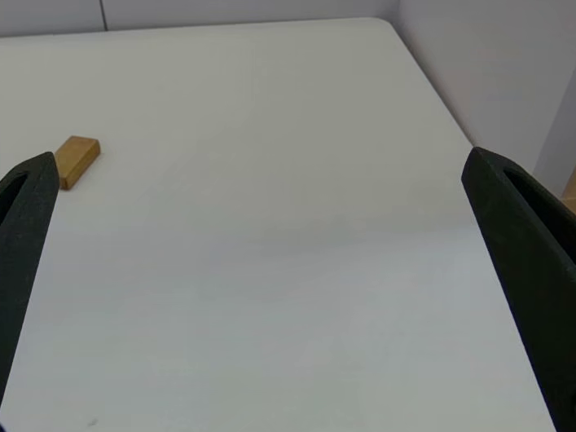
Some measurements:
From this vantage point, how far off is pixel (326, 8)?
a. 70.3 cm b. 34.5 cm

a.

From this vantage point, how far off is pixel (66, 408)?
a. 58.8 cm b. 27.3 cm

b.

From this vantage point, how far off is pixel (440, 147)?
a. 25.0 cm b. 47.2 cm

b.

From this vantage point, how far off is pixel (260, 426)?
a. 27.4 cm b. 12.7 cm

a.

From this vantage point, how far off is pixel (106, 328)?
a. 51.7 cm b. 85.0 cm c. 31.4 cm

c.

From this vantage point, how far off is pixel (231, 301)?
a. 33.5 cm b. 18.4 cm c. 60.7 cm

a.

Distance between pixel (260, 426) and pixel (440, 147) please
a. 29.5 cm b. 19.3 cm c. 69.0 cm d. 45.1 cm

a.

